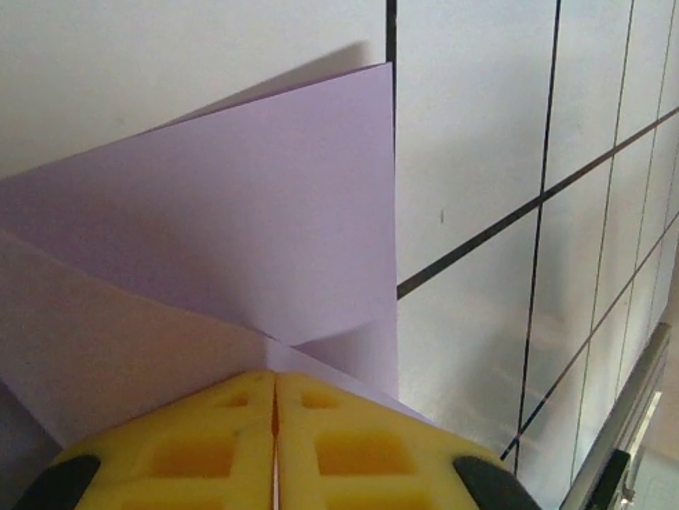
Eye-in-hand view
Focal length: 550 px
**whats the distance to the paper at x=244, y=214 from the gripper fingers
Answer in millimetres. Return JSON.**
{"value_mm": 33}

